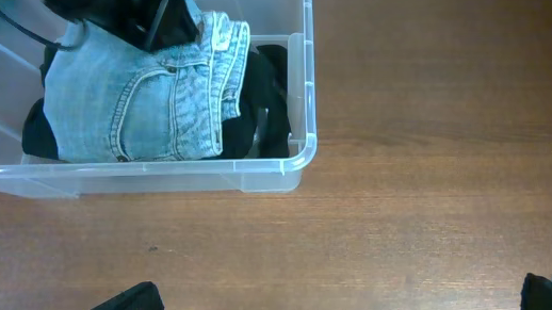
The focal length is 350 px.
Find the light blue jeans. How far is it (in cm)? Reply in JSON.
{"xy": [139, 107], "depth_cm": 35.0}
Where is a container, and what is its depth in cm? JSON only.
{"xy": [273, 5], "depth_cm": 46.1}
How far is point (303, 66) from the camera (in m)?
0.34
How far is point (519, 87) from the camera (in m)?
0.51
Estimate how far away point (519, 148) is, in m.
0.48
